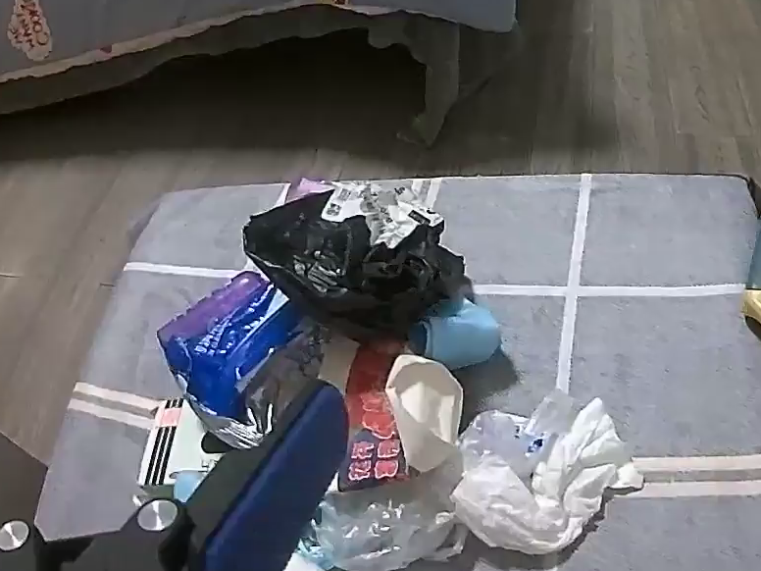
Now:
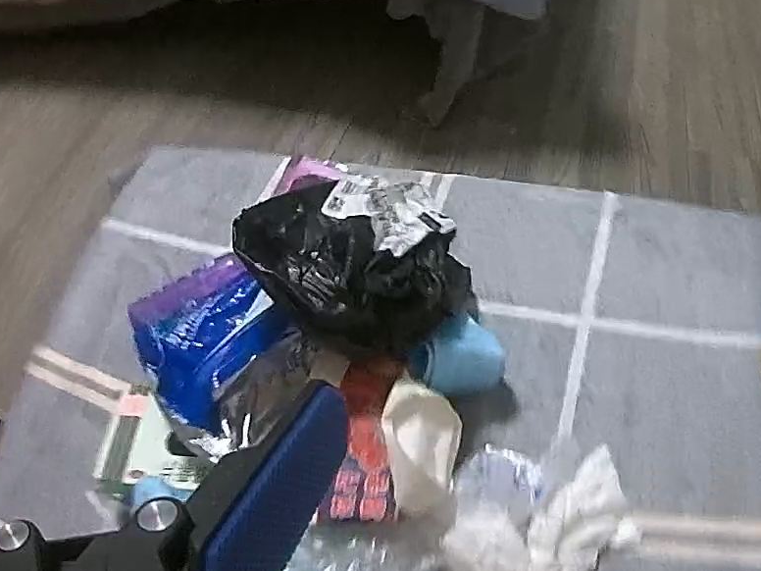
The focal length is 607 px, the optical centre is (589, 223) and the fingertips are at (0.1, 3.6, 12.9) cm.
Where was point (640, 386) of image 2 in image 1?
[629, 342]
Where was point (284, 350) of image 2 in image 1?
[299, 345]
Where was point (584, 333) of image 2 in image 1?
[573, 300]
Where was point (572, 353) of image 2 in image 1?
[563, 320]
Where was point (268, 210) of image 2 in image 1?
[273, 217]
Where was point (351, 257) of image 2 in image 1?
[349, 251]
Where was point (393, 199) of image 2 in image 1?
[386, 202]
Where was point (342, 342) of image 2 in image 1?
[349, 326]
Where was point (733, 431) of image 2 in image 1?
[721, 373]
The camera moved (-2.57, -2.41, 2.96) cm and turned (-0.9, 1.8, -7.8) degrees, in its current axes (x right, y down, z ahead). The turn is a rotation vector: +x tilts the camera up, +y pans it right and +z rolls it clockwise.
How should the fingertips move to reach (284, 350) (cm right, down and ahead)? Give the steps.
Match in image 1: (299, 345)
Lens distortion: too large to triangulate
Depth ≈ 26.5 cm
Right of the camera ≈ -14.9 cm
Down from the camera ≈ 6.2 cm
From the fingertips = (right, down, depth) − fingertips = (-14.9, 6.2, 26.5) − (0.1, 3.6, 12.9) = (-15.0, 2.6, 13.6) cm
Between the fingers? no
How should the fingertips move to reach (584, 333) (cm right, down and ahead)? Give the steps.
Match in image 1: (573, 300)
Lens distortion: small
With the camera's turn undone = (573, 300) rotated by (0.9, -1.8, 7.8) degrees = (544, 286)
Shift in y = 286 − 333 = -47 px
Pixels from centre = 286 − 223 = 63 px
Depth = (focal length × move down − pixels from centre × move ahead) / shift = (607 × (-2.41) − 63 × 2.96) / (-47) = (-1462.87 − 186.48) / (-47) = -1649.35 / (-47) = 35.1 cm
Right of the camera = (x − centre x) × depth / focal length = (584 − 589) × 35.1 / 607 = -0.3 cm
Down from the camera = (y − centre y) × depth / focal length = (333 − 223) × 35.1 / 607 = 6.4 cm
From the fingertips = (right, down, depth) − fingertips = (-0.3, 6.4, 35.1) − (0.1, 3.6, 12.9) = (-0.4, 2.8, 22.2) cm
Between the fingers? no
